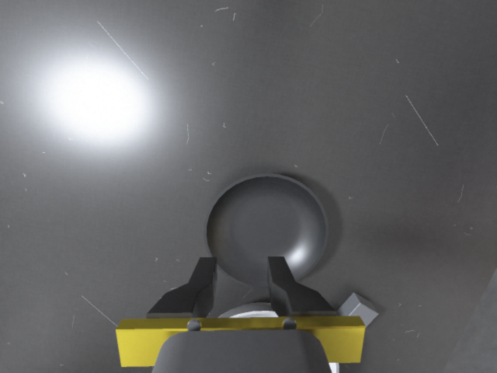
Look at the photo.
Operator question: how far should I jog the arm left/right and up/down to center on the block at column 358, row 308? Tell me briefly.
Approximately 13.3 cm to the right and 13.2 cm down.
does the gripper's pointing line pass within 5 cm of point column 154, row 109
(Y/N)
N
Is point column 324, row 127 less than 40 cm from where the fingers end? (Y/N)
Y
How far should the hand move laterally to line up with point column 460, row 251? Tell me briefly.
About 25.4 cm to the right.
Robot self-check: advance 7 cm in gripper direction; still short of point column 154, row 109? (Y/N)
Y
